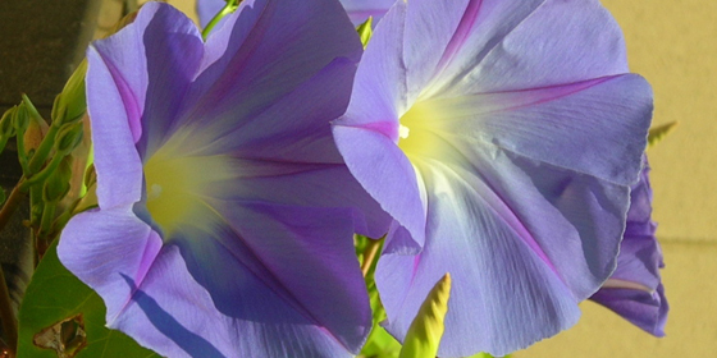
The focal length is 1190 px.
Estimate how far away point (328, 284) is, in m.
0.267
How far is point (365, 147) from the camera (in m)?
0.250
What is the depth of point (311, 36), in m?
0.268
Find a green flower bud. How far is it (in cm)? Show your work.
Pixel: (72, 97)
Opposite edges: (62, 124), (85, 59)
Size in the image = √((85 - 62)² + (124 - 59)²) = 69 px
Physical size ≈ 1.7 cm
Depth = focal length × physical size / size in the image = 1190 × 1.7 / 69 = 29.3 cm
